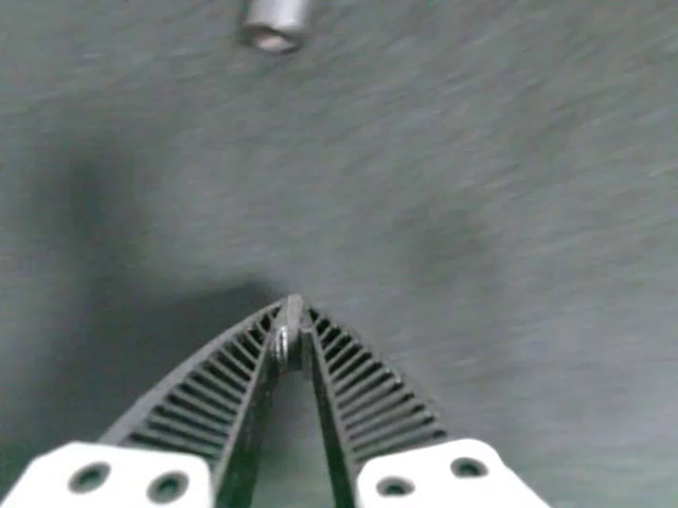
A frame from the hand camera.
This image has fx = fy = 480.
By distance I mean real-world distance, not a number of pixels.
Prompt: Let me check the distance from the spot at (305, 228) to the spot at (588, 152).
Response: 8.1 cm

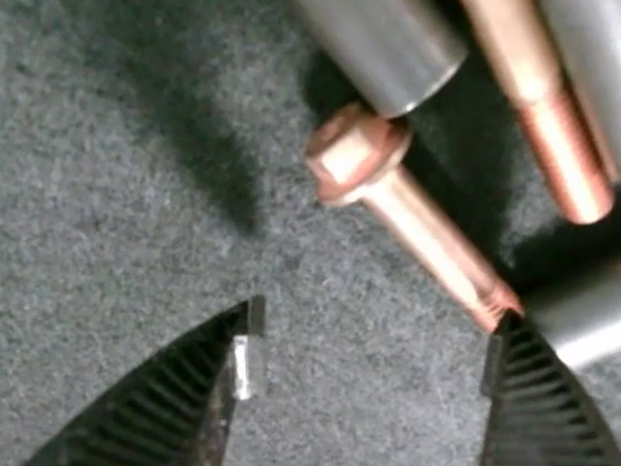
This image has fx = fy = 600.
Prompt: Let me check the distance from the spot at (287, 171) to the spot at (271, 284).
Response: 2.9 cm

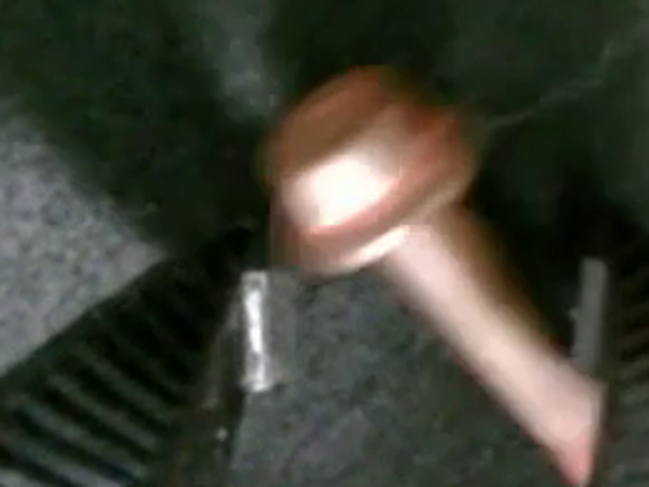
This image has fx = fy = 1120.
Prompt: Let me check the distance from the spot at (136, 363) to the spot at (3, 268).
Response: 2.3 cm

